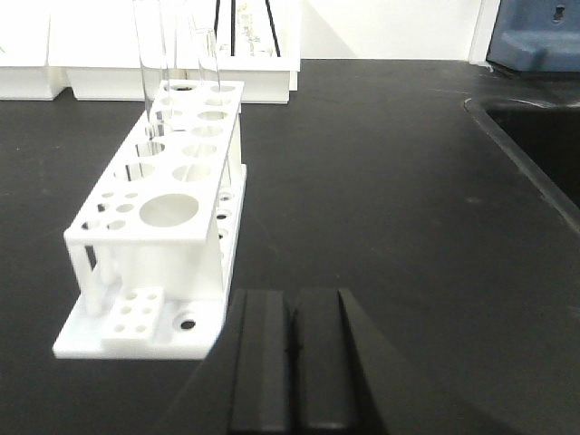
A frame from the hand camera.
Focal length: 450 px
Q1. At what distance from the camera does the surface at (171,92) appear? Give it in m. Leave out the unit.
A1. 0.377

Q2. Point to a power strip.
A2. No power strip in this image.

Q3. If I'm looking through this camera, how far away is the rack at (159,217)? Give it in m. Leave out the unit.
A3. 0.251

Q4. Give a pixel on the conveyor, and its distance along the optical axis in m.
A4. Conveyor not found.

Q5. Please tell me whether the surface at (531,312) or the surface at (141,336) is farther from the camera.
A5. surface at (531,312)

